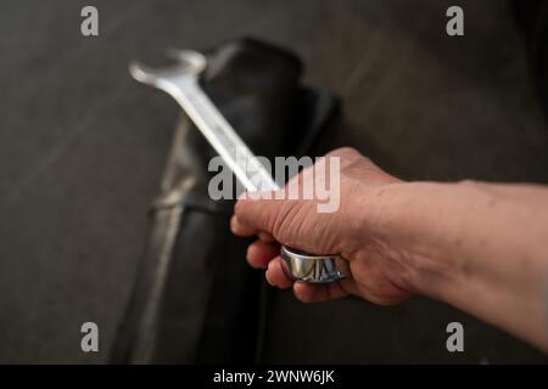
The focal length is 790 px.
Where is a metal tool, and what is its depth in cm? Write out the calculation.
Location: (231, 150)
Edge pixels: (168, 52), (329, 281)
Apparent size = √((329 − 168)² + (281 − 52)²) = 280 px
Physical size ≈ 17.5 cm
Distance from the camera = focal length × physical size / apparent size = 790 × 17.5 / 280 = 49.4 cm
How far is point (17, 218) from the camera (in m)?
0.56
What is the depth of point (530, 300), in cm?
31.7
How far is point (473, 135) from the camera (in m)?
0.59
